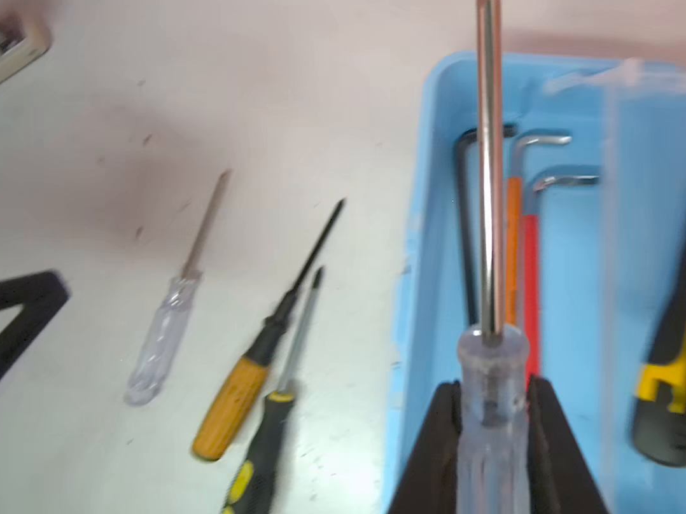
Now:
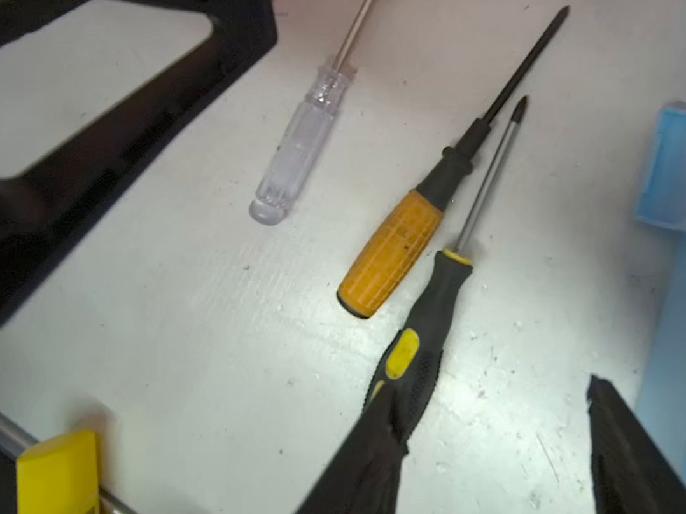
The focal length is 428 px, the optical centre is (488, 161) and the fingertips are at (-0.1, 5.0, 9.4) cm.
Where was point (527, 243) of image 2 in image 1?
[334, 374]
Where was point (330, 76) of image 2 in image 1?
[179, 284]
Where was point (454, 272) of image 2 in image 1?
[274, 410]
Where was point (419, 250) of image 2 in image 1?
[252, 398]
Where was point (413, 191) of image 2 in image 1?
[243, 356]
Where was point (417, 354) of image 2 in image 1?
[252, 479]
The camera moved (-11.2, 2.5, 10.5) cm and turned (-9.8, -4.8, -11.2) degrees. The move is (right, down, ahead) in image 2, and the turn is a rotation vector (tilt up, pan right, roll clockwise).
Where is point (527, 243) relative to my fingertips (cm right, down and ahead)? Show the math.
In image 1: (334, 374)
Lens distortion: small
Corrected for the turn = (334, 374) rotated by (9.8, 4.8, 11.2) degrees = (353, 258)
Disparity in x = 353 - 527 = -174 px
Pixels from centre = 353 - 488 = -135 px
Depth = (focal length * move right - pixels from centre * move ahead) / disparity = (428 * (-11.2) - (-135) * 10.5) / (-174) = (-4793.6 - (-1417.5)) / (-174) = -3376.1 / (-174) = 19.4 cm
Right of the camera ~ 1.8 cm
Down from the camera ~ 3.5 cm
From the fingertips = (right, down, depth) - fingertips = (1.8, 3.5, 19.4) - (-0.1, 5.0, 9.4) = (1.9, -1.5, 10.0) cm
If I closed now, would that point be between the fingertips? no
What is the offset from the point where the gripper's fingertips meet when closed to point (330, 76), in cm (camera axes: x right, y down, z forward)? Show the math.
In image 1: (179, 284)
Lens distortion: small
Corrected for the turn = (179, 284) rotated by (9.8, 4.8, 11.2) degrees = (227, 150)
Disparity in x = 227 - 330 = -103 px
Pixels from centre = 227 - 488 = -261 px
Depth = (focal length * move right - pixels from centre * move ahead) / disparity = (428 * (-11.2) - (-261) * 10.5) / (-103) = (-4793.6 - (-2740.5)) / (-103) = -2053.1 / (-103) = 19.9 cm
Right of the camera ~ -7.3 cm
Down from the camera ~ -3.7 cm
From the fingertips = (right, down, depth) - fingertips = (-7.3, -3.7, 19.9) - (-0.1, 5.0, 9.4) = (-7.2, -8.7, 10.5) cm
If I closed now, would that point be between the fingertips? no
